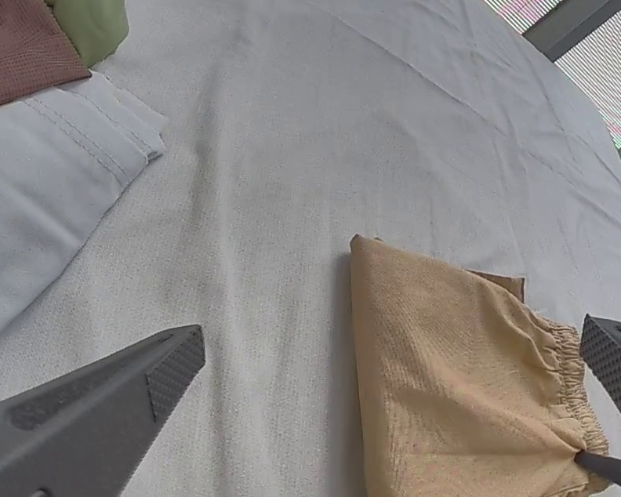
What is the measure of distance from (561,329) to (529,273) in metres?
0.126

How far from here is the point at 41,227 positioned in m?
0.206

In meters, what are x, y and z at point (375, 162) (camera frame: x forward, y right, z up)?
(0.399, 0.064, 0.085)

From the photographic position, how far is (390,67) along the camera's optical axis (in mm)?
482

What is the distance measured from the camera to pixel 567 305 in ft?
1.624

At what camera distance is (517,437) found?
0.275 metres

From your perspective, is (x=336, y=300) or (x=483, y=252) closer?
(x=336, y=300)

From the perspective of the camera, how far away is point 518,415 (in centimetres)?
29.2

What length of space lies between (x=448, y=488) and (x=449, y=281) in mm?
155

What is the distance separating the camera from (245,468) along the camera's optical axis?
24.0 cm

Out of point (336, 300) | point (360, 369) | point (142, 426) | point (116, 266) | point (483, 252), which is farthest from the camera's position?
point (483, 252)

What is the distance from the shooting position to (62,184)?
214 mm

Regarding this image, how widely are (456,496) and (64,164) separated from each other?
1.000 ft

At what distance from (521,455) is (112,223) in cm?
32.4

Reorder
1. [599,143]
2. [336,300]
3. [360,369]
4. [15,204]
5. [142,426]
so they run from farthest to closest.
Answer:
1. [599,143]
2. [336,300]
3. [360,369]
4. [15,204]
5. [142,426]

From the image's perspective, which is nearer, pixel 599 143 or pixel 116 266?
pixel 116 266

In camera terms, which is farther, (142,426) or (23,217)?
(23,217)

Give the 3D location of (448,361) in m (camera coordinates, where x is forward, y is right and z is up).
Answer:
(0.292, 0.097, -0.086)

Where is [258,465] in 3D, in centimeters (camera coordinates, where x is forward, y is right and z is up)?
(24.4, -3.3, -13.0)

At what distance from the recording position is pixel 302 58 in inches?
15.54

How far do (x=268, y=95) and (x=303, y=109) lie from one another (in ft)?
0.124

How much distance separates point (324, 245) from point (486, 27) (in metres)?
0.852

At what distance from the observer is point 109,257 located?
241mm
